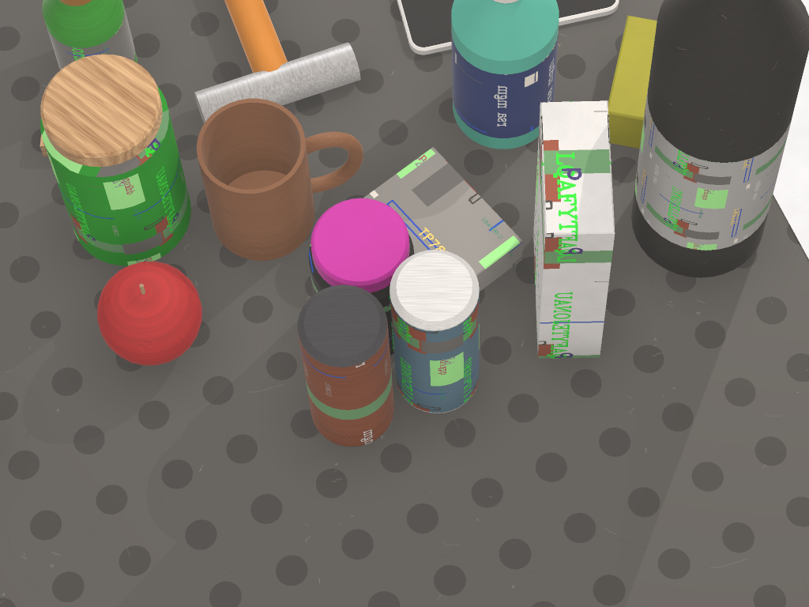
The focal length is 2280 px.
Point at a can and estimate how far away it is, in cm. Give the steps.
Location: (347, 364)
Endpoints: (304, 370), (390, 361)
Apparent span = sqrt((390 - 304)^2 + (370 - 361)^2) = 86 px
Real span: about 5.2 cm
Depth = focal length * real span / apparent span = 2280 * 5.2 / 86 = 137.9 cm
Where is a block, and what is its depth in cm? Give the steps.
Location: (631, 82)
Endpoints: (621, 145), (638, 17)
Apparent span = sqrt((638 - 621)^2 + (145 - 17)^2) = 129 px
Real span: about 8.6 cm
Depth = focal length * real span / apparent span = 2280 * 8.6 / 129 = 152.0 cm
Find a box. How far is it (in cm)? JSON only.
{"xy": [573, 228], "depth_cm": 131.4}
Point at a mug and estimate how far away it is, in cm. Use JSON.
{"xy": [258, 160], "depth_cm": 152.1}
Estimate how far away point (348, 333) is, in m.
1.336
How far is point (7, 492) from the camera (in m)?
1.443
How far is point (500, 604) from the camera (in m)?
1.403
